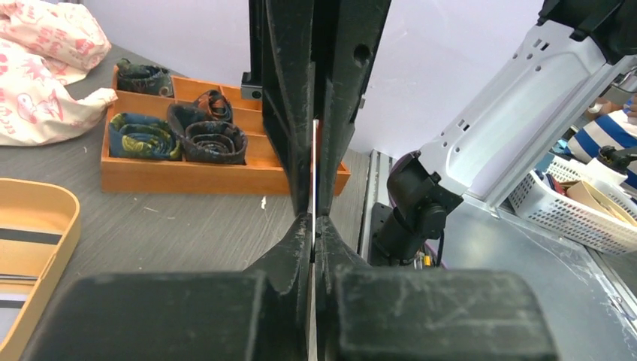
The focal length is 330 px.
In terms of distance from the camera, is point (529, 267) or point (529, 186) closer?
point (529, 267)

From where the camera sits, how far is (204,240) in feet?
1.26

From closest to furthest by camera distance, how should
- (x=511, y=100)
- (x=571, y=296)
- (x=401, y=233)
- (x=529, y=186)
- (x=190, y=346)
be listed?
(x=190, y=346)
(x=511, y=100)
(x=401, y=233)
(x=571, y=296)
(x=529, y=186)

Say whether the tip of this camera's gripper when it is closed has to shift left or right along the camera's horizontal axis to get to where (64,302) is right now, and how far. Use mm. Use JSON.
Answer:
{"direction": "left", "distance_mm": 23}

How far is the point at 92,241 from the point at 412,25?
603 millimetres

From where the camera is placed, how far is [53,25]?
475mm

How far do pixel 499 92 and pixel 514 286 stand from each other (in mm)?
376

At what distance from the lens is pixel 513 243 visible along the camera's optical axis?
2.119ft

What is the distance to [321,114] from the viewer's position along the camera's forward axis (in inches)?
6.14

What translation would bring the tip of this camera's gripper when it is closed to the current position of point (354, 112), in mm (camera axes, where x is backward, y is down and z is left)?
(-7, -52, -20)

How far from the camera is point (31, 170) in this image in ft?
1.22

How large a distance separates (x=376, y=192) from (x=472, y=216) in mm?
224

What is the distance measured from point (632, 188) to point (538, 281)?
881mm

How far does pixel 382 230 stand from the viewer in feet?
1.53

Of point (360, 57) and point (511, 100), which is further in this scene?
point (511, 100)

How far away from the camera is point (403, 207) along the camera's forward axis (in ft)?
1.34

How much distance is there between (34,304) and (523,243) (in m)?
0.76

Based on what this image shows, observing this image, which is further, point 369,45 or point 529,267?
point 529,267

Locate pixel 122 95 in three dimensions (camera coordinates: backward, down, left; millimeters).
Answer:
(-478, -130, 292)

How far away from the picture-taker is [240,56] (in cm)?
68.1

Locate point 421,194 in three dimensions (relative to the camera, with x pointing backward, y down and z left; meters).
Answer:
(-0.387, 0.014, -0.124)

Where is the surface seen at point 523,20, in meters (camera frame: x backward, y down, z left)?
(-0.563, -0.284, -0.360)

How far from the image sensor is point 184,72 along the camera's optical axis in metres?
0.72

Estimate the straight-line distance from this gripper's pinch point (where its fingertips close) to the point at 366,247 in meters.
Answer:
0.35

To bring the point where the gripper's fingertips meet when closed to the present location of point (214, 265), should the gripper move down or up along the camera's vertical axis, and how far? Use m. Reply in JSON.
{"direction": "down", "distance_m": 0.075}

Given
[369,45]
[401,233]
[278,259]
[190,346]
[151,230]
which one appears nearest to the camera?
[190,346]

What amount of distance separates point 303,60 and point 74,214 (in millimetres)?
282
